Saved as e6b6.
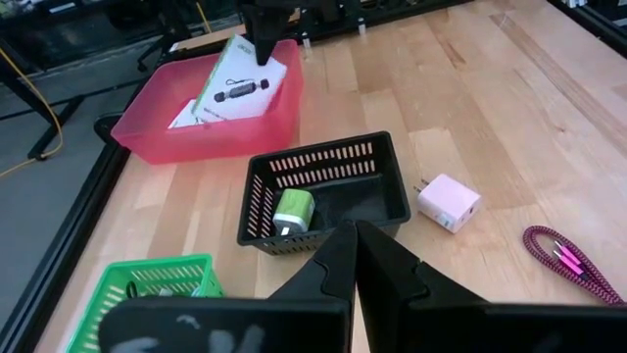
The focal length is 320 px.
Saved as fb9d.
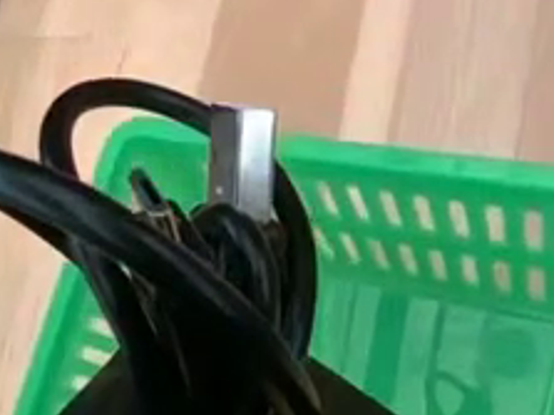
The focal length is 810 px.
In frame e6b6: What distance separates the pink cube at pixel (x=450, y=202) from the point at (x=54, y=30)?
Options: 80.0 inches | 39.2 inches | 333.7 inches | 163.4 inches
163.4 inches
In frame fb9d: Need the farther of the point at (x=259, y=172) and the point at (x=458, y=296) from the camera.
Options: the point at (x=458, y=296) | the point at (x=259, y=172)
the point at (x=458, y=296)
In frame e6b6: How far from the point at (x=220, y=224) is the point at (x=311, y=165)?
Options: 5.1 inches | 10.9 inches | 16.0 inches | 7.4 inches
5.1 inches
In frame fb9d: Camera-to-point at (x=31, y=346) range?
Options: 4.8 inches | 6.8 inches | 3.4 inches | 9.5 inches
9.5 inches
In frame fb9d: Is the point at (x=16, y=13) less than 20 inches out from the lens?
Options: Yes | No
Yes
